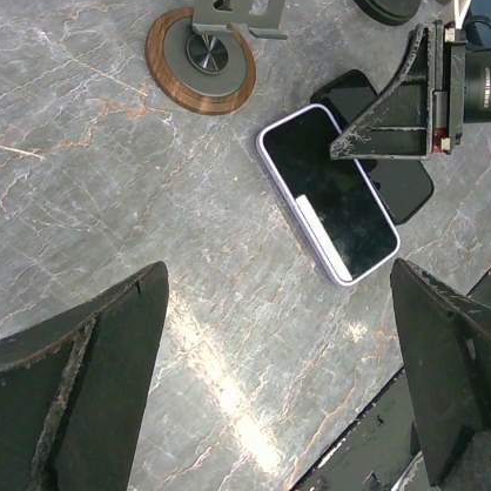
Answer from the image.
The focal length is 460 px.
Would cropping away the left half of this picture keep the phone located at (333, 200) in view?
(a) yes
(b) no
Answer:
(a) yes
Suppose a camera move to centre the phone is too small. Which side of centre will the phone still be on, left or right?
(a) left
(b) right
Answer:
(b) right
